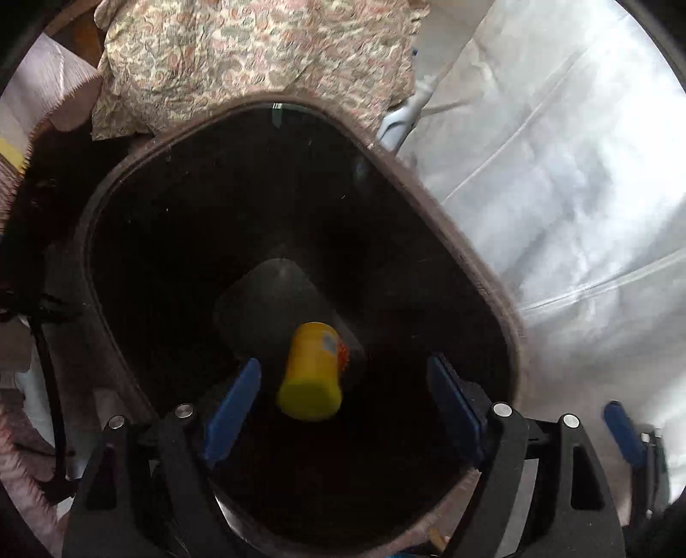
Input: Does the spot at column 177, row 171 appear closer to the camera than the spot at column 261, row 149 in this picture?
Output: Yes
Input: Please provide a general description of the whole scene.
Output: The photo looks down into a dark container with rounded corners that holds a small object. Patterned fabric lies beyond its far rim, and a wrinkled reflective sheet covers the area to the right. Parts of a gripper are visible along the lower edge.
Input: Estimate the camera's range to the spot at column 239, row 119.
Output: 14.9 cm
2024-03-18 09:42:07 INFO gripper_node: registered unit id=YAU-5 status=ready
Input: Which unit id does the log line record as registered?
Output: YAU-5
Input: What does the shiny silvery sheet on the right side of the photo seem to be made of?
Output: It seems to be made of a thin, flexible material with a metallic coating, such as coated fabric or plastic.
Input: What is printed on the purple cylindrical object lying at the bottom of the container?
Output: The cylindrical object is yellow rather than purple, and any print on it is too unclear to read.
